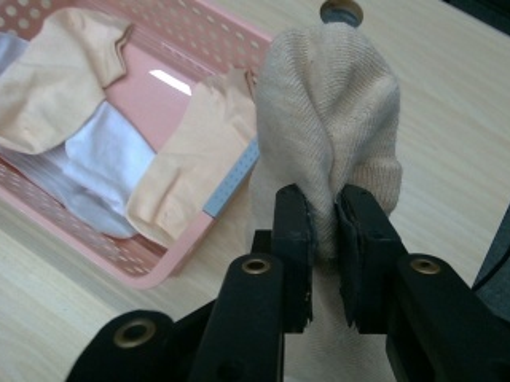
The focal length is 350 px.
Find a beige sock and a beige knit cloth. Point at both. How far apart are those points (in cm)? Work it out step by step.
Beige sock: pixel (43, 97), depth ~ 31.5 cm
Beige knit cloth: pixel (327, 91), depth ~ 9.9 cm
Gap across the image ~ 24.4 cm
Depth gap = 31.5 - 9.9 = 21.6 cm
Total distance = sqrt(gap across the image**2 + depth gap**2) = sqrt(24.4**2 + 21.6**2) = 32.6 cm
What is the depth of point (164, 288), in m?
0.297
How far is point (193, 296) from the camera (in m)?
0.297
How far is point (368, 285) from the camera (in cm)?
7.8
